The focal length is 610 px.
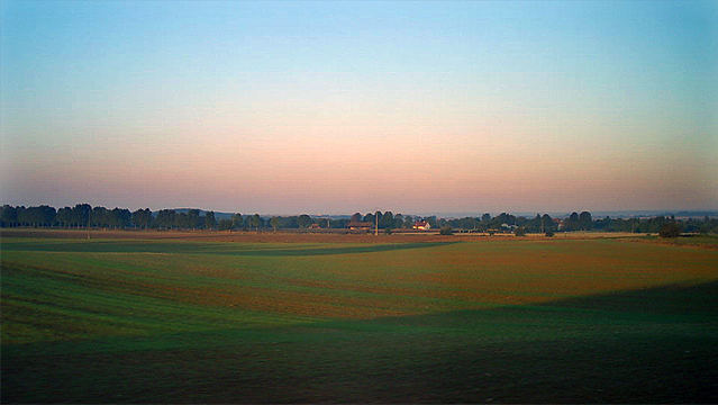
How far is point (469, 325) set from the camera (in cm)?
1919

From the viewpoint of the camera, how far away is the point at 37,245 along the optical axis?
6097 cm

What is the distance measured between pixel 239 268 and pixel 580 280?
2214 centimetres

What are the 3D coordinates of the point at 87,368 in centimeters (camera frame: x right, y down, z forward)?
(-532, 324, 1202)

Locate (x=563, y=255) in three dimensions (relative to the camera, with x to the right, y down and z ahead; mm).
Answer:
(20633, 5385, 62000)

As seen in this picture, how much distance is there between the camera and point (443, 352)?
14.1 m

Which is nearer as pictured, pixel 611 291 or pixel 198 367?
pixel 198 367

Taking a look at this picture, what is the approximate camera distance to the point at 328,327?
60.2 ft

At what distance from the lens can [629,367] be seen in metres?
12.4

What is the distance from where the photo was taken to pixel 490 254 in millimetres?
64125

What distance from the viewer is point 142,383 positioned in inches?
427

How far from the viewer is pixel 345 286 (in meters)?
31.8

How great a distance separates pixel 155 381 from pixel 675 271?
136 ft

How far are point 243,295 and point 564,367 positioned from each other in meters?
16.9

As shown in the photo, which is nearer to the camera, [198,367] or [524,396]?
[524,396]

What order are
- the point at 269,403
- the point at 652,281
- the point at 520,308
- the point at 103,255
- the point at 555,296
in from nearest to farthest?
the point at 269,403
the point at 520,308
the point at 555,296
the point at 652,281
the point at 103,255

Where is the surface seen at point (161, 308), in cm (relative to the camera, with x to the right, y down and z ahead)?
(-687, 369, 2134)

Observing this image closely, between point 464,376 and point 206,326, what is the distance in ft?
30.2

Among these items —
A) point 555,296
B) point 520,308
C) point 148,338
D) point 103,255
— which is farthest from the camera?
point 103,255

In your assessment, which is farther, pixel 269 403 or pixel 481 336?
pixel 481 336

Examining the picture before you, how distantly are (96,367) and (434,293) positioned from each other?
1968 cm

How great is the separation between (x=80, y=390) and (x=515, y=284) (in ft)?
91.7

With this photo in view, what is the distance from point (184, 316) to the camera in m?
19.9
